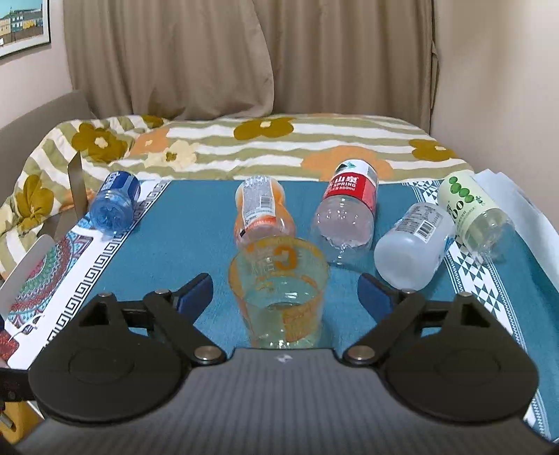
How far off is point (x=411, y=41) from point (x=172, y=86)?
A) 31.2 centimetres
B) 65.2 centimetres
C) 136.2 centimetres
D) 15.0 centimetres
C
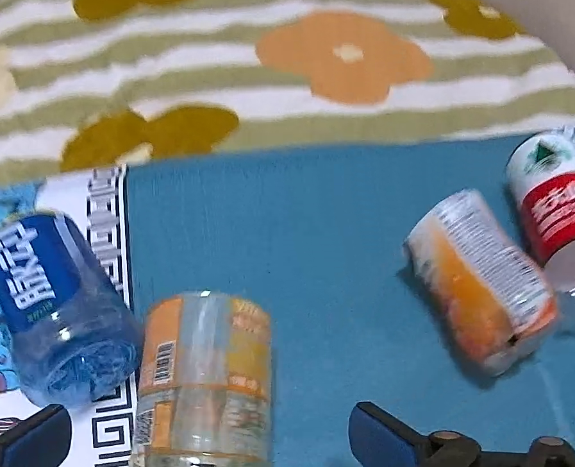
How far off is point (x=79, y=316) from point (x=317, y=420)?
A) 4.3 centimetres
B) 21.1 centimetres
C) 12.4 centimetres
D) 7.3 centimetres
C
